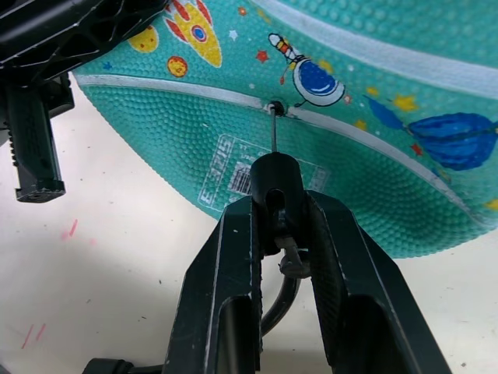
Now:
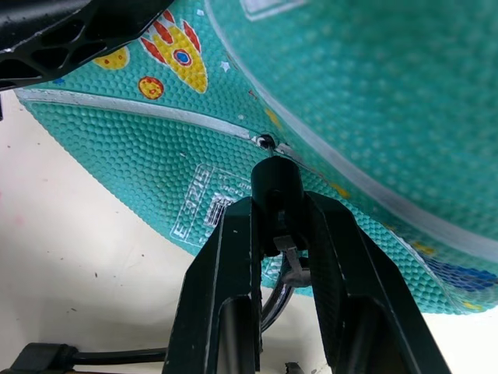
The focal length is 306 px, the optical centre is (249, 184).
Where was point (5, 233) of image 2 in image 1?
[83, 255]
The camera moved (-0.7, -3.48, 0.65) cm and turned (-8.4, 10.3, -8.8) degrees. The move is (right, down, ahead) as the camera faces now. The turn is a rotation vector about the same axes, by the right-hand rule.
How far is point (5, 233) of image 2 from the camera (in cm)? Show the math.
Same point in image 1: (83, 255)
Lens distortion: too large to triangulate
Depth ≈ 20.5 cm
